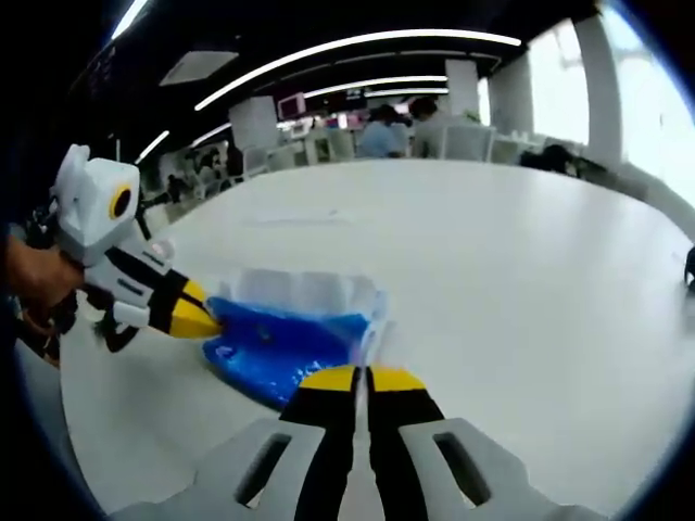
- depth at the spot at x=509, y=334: 153mm
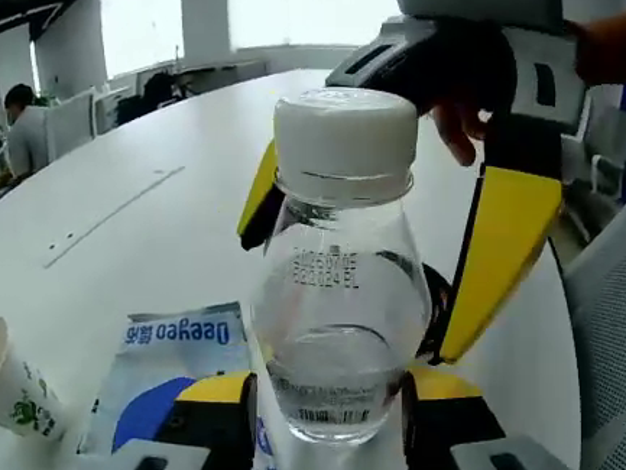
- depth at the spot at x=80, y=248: 312mm
